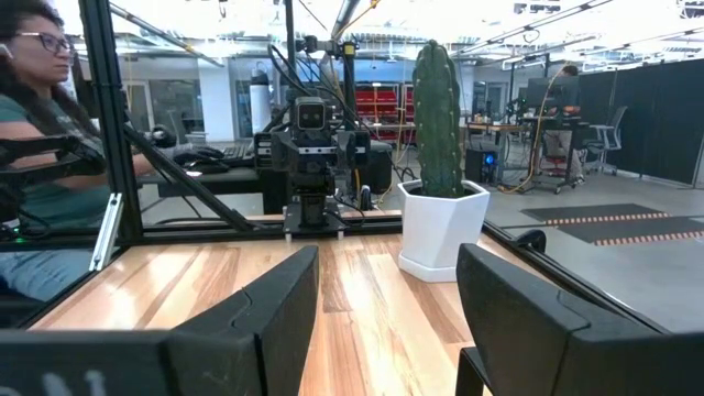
Input: need distance the spot at (263, 305) to the spot at (398, 330)
A) 0.74 m B) 0.44 m C) 1.23 m
Output: B
Input: Depth-wise, which is further back, the spot at (589, 188) or the spot at (557, 212)?
A) the spot at (557, 212) B) the spot at (589, 188)
Output: B
Input: Say the depth of the spot at (657, 208).
A) 3.70 m B) 16.16 m C) 33.78 m D) 7.73 m
Output: A
Input: Camera-wise, the spot at (563, 145) or the spot at (398, 330), which is closer?
A) the spot at (563, 145) B) the spot at (398, 330)
Output: B
Input: What's the range from the camera to the spot at (263, 305)?
A) 0.04 m B) 0.23 m C) 0.13 m D) 0.07 m
Output: D
Input: I need to know if the spot at (569, 183) is closer than 2 m to the camera.
A) Yes B) No
Output: B
Input: What is the distance between the spot at (563, 145) and the spot at (657, 208), measured point to point?
A) 4.86 m B) 1.31 m C) 3.14 m D) 2.03 m
Output: B
Input: how far is the spot at (589, 188) from the spot at (569, 183) in real life
A) 0.23 m B) 0.06 m C) 0.12 m
Output: A
